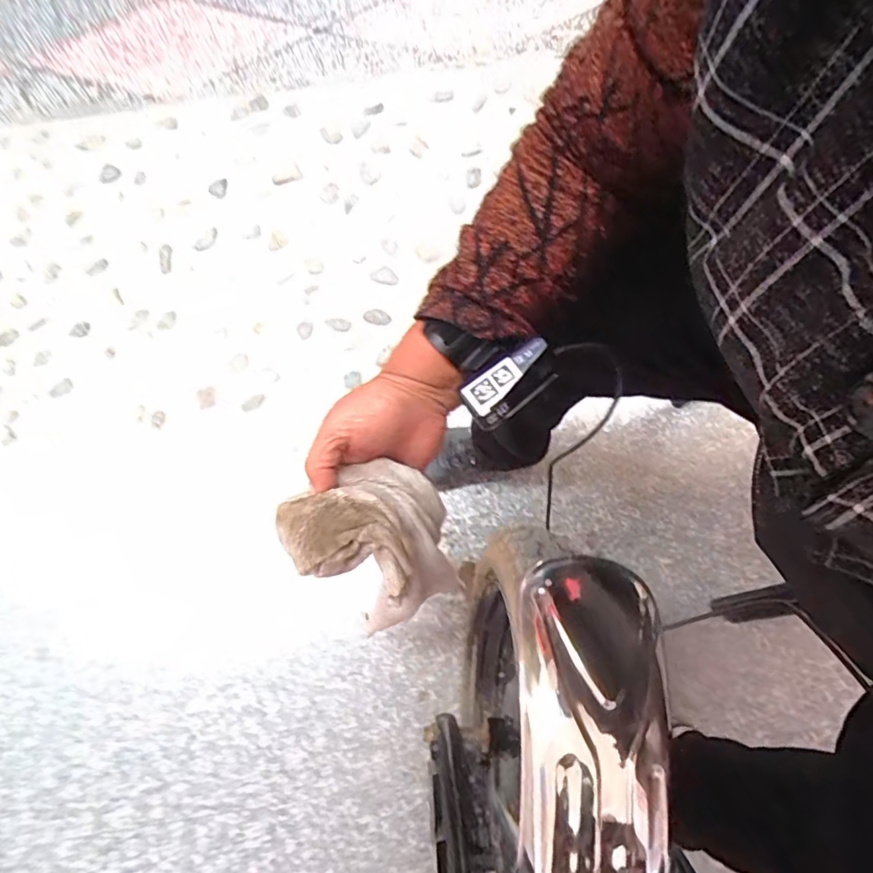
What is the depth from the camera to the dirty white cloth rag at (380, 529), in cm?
36.3
